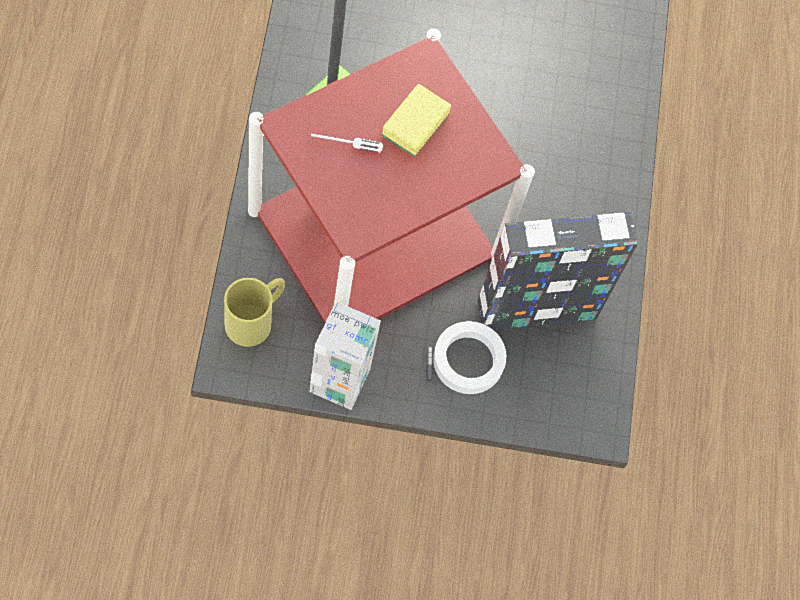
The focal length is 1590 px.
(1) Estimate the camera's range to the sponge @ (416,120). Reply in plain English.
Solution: The depth is 2.23 m.
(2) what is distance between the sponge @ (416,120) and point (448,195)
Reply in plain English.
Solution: About 0.12 m apart.
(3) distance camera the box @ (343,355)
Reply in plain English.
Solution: 2.22 m, roughly.
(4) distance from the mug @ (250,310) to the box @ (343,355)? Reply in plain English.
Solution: Somewhere around 0.28 m.
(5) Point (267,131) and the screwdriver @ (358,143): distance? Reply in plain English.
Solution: I get 0.13 m.
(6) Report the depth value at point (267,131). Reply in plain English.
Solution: Its depth is about 2.23 m.
